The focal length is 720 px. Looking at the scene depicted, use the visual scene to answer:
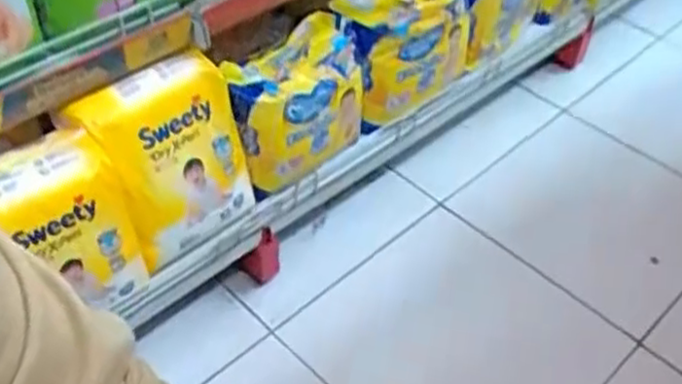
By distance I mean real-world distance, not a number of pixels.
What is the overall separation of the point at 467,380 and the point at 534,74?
2.179ft

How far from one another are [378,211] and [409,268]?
13.3 centimetres

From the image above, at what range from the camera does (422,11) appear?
108.6 cm

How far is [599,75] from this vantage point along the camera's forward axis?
169.1 cm

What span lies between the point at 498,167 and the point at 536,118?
152 millimetres

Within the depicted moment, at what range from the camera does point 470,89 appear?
1.34m

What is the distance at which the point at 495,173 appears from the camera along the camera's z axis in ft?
4.67

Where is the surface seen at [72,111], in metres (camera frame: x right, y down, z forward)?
(-0.308, -0.093, 0.823)

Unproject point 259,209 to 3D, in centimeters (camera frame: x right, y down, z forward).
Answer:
(-11.9, 2.6, 104.3)

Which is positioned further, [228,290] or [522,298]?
[522,298]

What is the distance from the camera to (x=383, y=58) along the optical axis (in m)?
1.09

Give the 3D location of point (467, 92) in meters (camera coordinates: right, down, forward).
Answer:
(0.234, -0.183, 1.332)

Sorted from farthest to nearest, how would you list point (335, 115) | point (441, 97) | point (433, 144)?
point (433, 144) > point (441, 97) > point (335, 115)

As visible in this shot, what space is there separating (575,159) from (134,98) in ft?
3.06

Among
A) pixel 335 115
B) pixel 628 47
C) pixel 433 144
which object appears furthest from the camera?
pixel 628 47

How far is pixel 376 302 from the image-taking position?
1408 mm

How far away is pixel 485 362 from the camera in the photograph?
1372 millimetres

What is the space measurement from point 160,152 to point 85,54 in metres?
0.14

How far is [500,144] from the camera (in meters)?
1.45

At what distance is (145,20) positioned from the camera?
81.7 cm

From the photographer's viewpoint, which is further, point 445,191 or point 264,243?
point 445,191

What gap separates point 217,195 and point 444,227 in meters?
0.50
